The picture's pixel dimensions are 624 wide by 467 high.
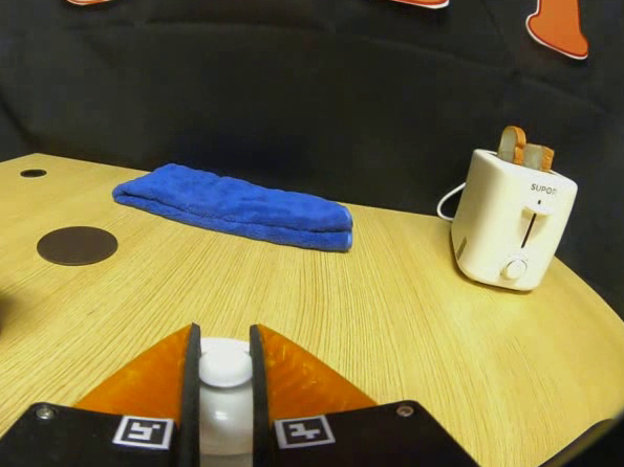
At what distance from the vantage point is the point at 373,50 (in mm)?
427

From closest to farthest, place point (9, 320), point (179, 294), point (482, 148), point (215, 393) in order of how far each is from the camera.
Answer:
point (215, 393) → point (9, 320) → point (179, 294) → point (482, 148)

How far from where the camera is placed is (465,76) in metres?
0.43

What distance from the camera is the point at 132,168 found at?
56.4cm

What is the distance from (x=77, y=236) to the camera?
0.32 m

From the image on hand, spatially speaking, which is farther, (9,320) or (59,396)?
(9,320)

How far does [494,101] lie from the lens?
0.45 m

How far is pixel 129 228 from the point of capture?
0.38 metres

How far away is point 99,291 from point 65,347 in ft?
0.27

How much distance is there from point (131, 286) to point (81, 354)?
104 mm

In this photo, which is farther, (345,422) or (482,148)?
(482,148)

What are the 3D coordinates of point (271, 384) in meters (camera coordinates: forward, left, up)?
(0.110, 0.011, -0.062)

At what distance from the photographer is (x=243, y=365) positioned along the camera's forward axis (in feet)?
0.40

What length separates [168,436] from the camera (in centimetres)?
6.8

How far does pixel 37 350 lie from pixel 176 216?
296 mm

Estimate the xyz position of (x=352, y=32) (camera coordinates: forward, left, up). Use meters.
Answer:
(0.412, -0.082, 0.326)

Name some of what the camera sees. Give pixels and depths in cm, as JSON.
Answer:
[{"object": "coaster", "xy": [77, 245], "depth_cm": 30.7}, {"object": "table", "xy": [407, 324], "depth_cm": 30.7}]

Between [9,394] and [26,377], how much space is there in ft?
0.07
